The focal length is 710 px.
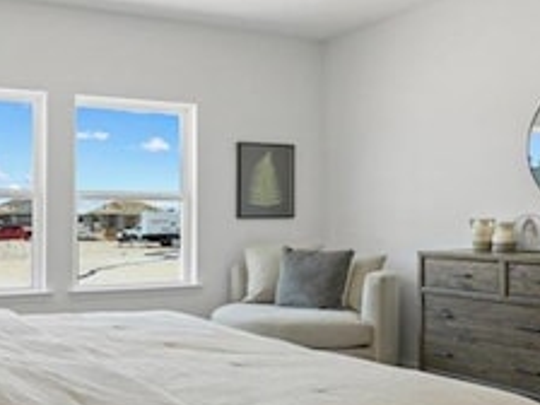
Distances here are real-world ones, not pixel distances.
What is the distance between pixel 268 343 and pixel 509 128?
276cm

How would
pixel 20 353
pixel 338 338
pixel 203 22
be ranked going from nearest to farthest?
pixel 20 353 → pixel 338 338 → pixel 203 22

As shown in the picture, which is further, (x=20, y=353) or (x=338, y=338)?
(x=338, y=338)

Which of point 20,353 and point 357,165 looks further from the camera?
point 357,165

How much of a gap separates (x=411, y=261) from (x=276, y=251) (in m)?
0.92

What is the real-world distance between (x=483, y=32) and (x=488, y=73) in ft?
0.85

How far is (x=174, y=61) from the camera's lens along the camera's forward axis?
5.07 meters

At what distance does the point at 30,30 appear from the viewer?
4.46m

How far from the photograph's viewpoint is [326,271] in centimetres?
480

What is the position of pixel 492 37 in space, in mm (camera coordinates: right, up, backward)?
(1315, 999, -4601)

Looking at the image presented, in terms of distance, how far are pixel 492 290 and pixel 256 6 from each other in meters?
2.34

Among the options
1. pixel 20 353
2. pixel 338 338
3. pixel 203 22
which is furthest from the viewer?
pixel 203 22

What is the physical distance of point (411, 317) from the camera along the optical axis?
16.4 feet

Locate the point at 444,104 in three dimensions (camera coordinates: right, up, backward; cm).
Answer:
(111, 64, -491)

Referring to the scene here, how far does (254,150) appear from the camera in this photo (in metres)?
5.44

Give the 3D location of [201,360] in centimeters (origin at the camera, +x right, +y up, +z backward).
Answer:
(-21, -46, -203)

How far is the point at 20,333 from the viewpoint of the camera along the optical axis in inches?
91.9

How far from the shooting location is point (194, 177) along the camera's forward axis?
5.21m

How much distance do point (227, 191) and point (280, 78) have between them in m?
0.99

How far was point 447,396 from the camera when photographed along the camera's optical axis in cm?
171

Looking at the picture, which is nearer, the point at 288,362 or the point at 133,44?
the point at 288,362

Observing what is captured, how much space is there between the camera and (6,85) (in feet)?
14.3

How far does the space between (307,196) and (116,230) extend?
1.58 metres
